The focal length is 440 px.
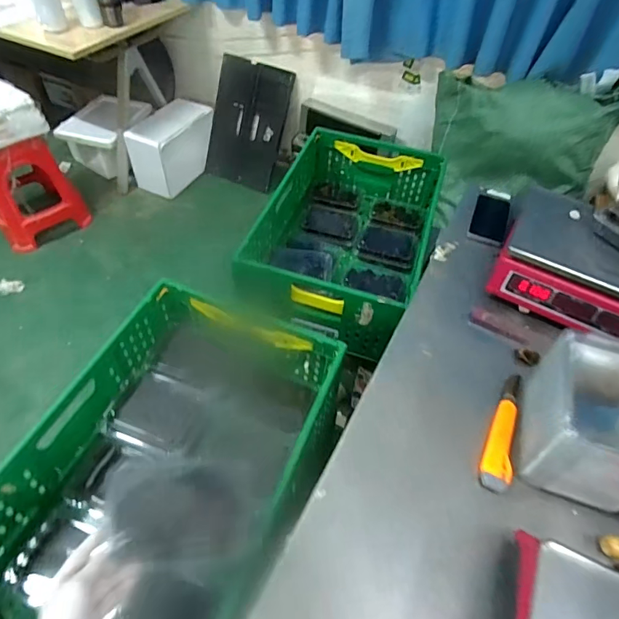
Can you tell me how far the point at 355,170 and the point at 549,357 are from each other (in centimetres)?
95.3

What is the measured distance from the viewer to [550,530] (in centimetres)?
58.3

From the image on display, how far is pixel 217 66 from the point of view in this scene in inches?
90.34

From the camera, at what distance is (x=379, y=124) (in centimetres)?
226.2

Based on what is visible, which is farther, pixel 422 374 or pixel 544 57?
pixel 544 57

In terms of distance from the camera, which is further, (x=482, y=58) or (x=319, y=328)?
(x=482, y=58)

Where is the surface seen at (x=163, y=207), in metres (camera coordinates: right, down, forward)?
(-0.736, -0.515, 2.216)

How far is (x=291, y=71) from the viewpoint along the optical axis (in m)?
2.285

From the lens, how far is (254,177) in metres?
2.411

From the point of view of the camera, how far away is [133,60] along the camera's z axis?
2.106 m

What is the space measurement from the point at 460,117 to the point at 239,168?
1.189 m

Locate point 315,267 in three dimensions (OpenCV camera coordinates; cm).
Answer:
(1.6, -10.2, 106.1)

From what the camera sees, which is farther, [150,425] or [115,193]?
[115,193]

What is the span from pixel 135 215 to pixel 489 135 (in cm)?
163.8

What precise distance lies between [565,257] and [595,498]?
0.501m

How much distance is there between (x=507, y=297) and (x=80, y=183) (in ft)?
7.043

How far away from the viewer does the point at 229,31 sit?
219.3 centimetres

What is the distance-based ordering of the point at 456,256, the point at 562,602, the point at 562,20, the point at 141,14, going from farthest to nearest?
the point at 141,14, the point at 562,20, the point at 456,256, the point at 562,602

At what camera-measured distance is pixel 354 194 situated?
1436mm

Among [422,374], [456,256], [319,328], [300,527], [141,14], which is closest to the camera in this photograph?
[300,527]

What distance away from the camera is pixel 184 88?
238.7 cm

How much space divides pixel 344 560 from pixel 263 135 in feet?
7.131

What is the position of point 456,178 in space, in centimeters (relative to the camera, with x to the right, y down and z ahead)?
(64.6, -57.5, 191.8)
